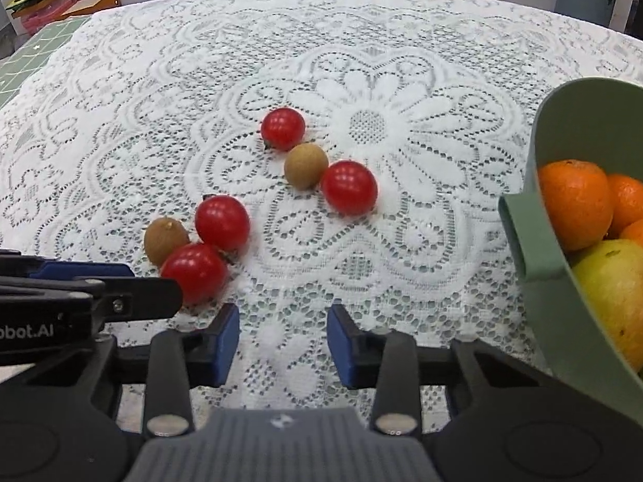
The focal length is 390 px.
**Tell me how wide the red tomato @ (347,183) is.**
0.029 metres

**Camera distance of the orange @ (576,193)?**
0.126 metres

